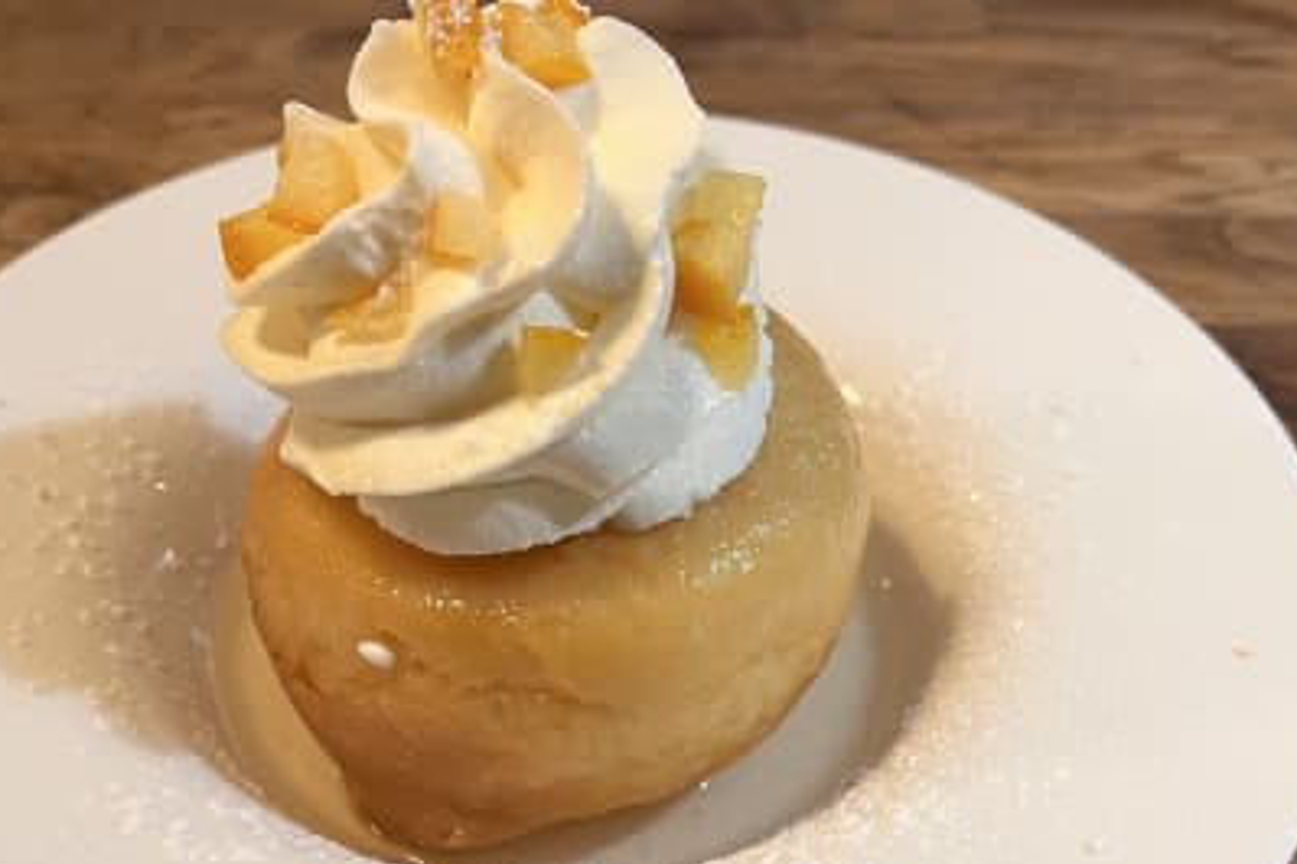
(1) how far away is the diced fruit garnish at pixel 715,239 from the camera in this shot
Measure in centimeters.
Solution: 34.1 cm
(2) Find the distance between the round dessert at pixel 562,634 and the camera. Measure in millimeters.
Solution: 339 mm
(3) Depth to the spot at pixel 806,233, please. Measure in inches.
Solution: 16.7 in
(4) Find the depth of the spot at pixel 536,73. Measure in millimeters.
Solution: 347 mm
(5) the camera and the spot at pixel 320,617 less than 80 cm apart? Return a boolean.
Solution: True
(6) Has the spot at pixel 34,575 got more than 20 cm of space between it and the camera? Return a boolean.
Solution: True
